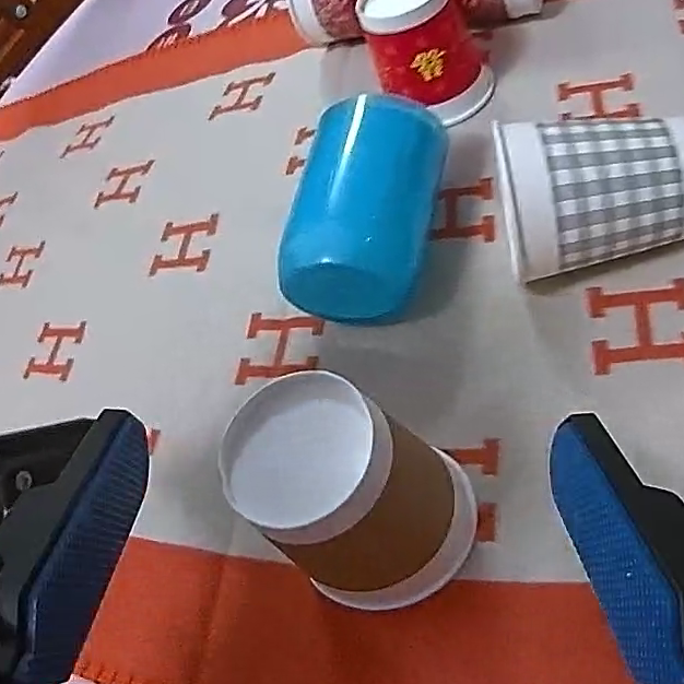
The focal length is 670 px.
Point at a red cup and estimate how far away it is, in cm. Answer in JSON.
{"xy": [422, 47], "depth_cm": 39.0}
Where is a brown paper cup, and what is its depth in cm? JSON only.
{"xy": [356, 513], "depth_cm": 19.9}
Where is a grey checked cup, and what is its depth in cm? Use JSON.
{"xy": [610, 196], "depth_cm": 27.0}
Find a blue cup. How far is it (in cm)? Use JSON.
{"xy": [364, 210], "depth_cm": 32.0}
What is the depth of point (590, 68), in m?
0.408
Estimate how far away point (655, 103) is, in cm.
36.7
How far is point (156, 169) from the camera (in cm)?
53.0
